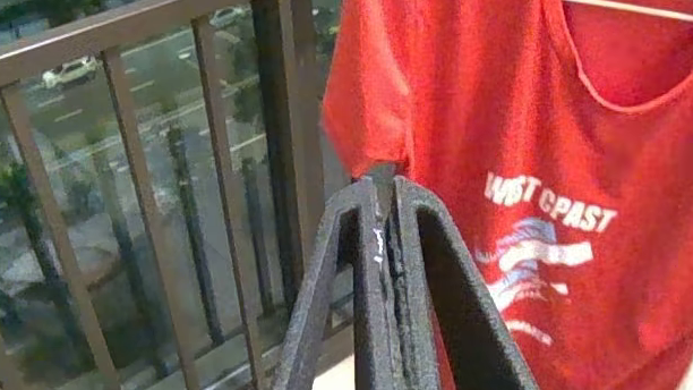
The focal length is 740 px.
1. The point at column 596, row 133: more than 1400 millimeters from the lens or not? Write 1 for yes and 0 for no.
0
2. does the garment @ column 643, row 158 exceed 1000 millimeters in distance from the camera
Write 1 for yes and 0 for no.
0
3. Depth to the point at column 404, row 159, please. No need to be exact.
about 708 millimeters
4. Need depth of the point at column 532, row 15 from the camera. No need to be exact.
about 617 millimeters
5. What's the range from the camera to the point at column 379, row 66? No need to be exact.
about 658 millimeters
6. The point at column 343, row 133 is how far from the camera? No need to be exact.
about 726 millimeters
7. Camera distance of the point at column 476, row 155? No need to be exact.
about 709 millimeters
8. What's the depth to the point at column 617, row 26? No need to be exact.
about 619 millimeters
